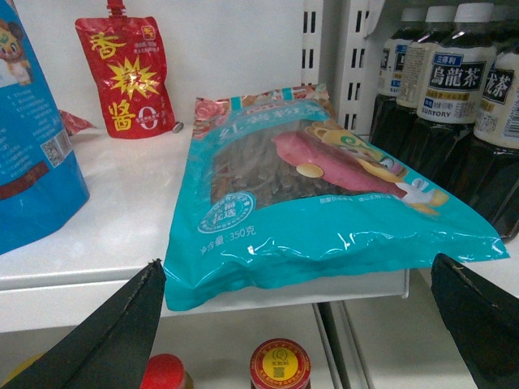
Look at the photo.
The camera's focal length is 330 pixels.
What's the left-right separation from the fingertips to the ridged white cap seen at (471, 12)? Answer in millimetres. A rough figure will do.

That's 190 mm right.

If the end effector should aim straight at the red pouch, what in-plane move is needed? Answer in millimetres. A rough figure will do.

Shift 189 mm left and 34 mm up.

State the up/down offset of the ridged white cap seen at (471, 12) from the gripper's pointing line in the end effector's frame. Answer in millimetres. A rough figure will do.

Roughly 73 mm up.

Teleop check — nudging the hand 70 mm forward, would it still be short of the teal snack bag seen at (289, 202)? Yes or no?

yes

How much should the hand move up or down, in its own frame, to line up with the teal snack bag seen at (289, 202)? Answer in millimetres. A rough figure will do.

Move the gripper 39 mm down.

